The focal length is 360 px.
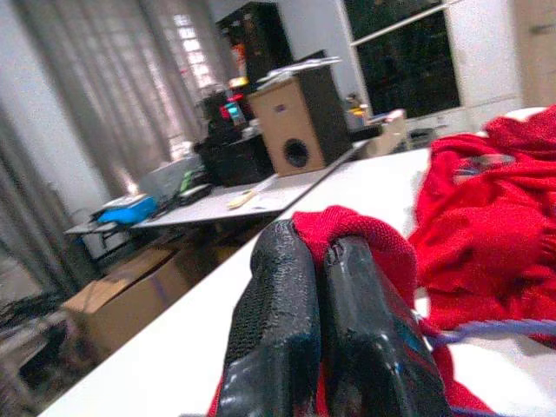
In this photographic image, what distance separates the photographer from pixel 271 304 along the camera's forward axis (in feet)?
0.205

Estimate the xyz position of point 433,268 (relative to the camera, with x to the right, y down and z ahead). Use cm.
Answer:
(17.8, 7.0, 41.5)

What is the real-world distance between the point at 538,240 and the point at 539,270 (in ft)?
0.130

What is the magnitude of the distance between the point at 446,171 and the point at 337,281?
0.562 m

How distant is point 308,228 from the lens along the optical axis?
84 millimetres

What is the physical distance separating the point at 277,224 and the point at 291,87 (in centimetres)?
115.6

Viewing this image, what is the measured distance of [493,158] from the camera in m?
0.524

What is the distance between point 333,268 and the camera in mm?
71

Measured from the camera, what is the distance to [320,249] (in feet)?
0.261

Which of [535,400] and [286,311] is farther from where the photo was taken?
[535,400]

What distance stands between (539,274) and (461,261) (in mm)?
67

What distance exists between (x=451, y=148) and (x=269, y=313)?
0.612 metres

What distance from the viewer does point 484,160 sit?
535 mm

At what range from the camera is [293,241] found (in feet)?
0.259

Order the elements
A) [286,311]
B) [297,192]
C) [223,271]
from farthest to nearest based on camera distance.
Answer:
[297,192], [223,271], [286,311]

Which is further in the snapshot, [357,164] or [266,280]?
[357,164]

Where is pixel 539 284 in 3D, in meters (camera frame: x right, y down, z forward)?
(0.240, 0.071, 0.328)

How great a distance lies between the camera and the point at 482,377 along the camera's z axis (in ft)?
1.015

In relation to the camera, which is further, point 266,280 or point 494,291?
point 494,291

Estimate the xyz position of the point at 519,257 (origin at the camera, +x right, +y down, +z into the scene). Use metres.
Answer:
(0.216, 0.045, 0.320)

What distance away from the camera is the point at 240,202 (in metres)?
1.187

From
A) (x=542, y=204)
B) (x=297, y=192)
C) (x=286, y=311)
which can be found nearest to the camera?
(x=286, y=311)

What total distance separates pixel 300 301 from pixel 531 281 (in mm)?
366
